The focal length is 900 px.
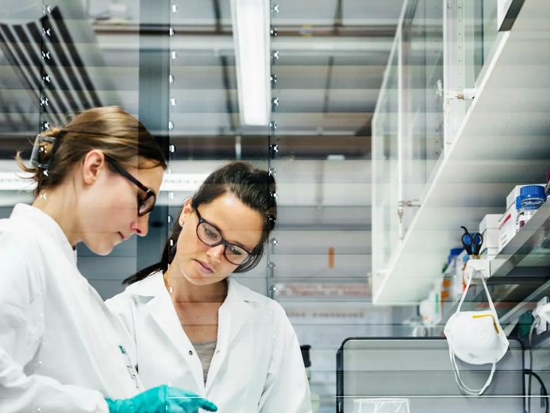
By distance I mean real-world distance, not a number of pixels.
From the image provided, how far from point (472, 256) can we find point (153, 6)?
3.81 ft

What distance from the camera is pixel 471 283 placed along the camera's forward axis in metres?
2.51

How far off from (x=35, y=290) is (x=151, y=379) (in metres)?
0.38

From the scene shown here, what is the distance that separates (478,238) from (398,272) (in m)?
0.52

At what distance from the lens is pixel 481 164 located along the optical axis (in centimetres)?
250

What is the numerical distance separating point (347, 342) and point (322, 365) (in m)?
0.09

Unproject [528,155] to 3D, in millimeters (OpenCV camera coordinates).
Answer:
(697, -141, 2447)

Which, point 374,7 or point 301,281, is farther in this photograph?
point 374,7

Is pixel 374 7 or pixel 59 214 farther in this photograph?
pixel 374 7

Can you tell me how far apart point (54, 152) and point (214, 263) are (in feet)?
1.68

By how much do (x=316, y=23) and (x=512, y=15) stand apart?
2.87 ft

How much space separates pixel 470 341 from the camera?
2334mm

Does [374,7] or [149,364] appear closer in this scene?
[149,364]

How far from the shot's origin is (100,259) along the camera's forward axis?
2.31m

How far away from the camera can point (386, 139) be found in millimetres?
3273

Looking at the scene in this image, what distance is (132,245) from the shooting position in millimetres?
2349

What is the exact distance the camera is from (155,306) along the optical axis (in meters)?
2.31

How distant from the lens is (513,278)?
7.89 ft

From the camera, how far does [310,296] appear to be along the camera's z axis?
2.44 metres

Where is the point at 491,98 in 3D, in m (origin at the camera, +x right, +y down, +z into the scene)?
(0.54, -0.27, 2.23)

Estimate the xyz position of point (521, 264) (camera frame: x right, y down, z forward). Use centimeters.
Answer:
(66, 16, 237)
